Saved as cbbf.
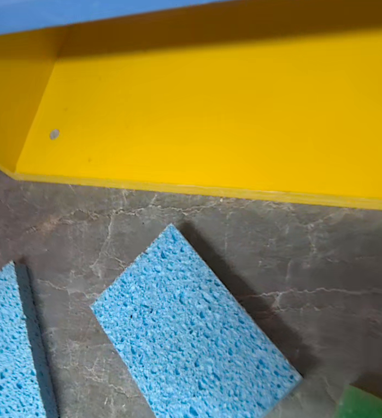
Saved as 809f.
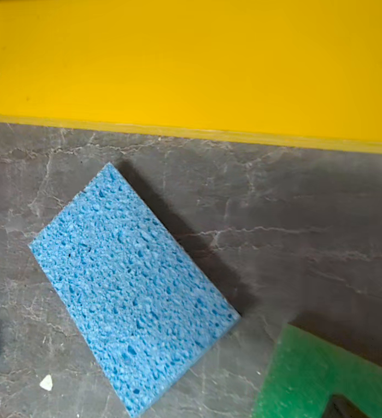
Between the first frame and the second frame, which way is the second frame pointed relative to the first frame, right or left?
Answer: right
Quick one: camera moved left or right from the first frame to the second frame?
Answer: right
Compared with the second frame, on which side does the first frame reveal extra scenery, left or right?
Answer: left
